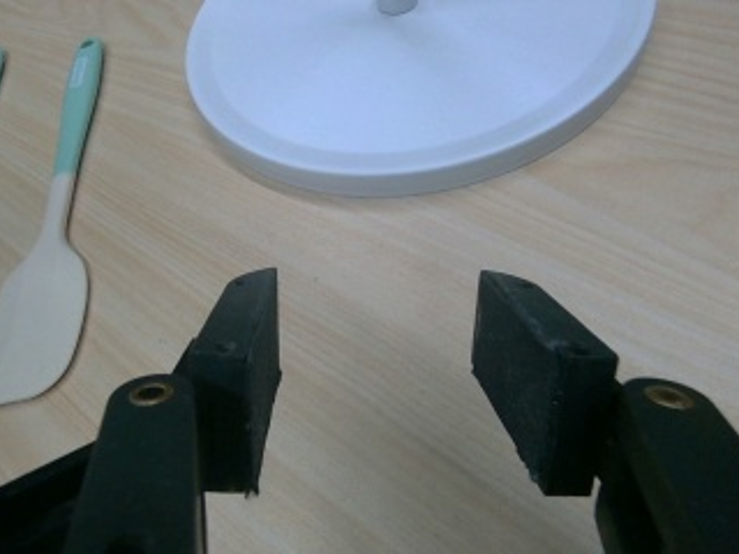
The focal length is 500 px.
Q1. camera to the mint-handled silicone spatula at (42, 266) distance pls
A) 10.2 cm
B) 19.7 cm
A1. B

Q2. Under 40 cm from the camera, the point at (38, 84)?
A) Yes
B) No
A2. A

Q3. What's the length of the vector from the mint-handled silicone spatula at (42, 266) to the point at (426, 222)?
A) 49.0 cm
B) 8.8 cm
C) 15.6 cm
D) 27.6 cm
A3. C

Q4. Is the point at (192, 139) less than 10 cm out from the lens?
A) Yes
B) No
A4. B

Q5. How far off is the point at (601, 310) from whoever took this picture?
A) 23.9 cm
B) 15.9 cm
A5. B

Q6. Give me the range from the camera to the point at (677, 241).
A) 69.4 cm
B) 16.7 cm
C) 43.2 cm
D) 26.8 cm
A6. B

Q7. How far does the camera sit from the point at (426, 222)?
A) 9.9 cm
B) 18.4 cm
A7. B

